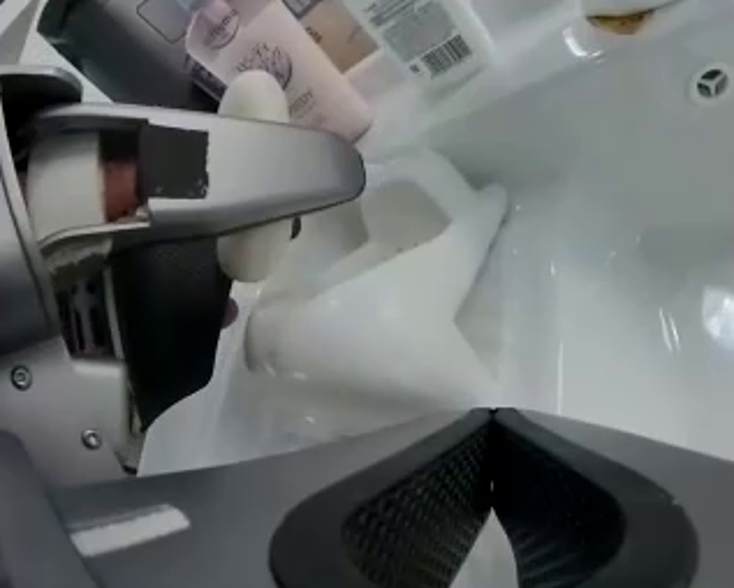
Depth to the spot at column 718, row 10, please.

76 mm

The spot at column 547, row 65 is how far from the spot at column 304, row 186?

145 mm

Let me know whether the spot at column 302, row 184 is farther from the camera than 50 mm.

Yes

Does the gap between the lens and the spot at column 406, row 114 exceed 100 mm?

Yes

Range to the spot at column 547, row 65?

146 mm

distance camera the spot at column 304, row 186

112 mm

